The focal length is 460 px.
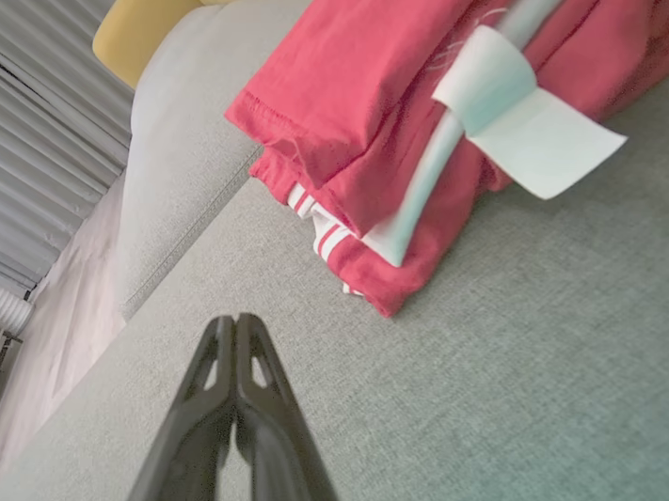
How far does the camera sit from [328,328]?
207mm

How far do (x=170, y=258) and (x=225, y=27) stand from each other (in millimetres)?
711

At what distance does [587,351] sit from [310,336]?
10.5 centimetres

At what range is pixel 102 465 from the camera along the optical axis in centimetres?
26.1

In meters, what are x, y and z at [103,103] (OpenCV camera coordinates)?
(-1.720, -1.123, 3.305)

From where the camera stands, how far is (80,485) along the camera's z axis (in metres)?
0.266

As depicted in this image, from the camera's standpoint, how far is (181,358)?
0.895 feet

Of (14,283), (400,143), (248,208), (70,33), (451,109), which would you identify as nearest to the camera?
(451,109)

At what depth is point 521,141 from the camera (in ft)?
0.506

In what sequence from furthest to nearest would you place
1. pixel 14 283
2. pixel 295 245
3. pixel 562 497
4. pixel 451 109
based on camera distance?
1. pixel 14 283
2. pixel 295 245
3. pixel 451 109
4. pixel 562 497

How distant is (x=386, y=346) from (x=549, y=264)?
0.196ft

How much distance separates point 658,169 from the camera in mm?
162

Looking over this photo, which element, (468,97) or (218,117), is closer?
(468,97)

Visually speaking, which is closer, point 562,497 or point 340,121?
point 562,497

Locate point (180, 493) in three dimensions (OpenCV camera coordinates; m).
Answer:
(-0.021, 0.034, 0.059)

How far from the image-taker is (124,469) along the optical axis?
0.241 m

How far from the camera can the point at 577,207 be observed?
17.1cm

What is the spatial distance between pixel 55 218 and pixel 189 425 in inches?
162.14

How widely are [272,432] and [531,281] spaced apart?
0.120m

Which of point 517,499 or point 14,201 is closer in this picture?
point 517,499

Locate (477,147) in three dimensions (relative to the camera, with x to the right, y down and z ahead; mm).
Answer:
(46, -34, 172)

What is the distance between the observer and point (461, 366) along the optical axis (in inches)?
6.32

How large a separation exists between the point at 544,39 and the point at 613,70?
0.023m
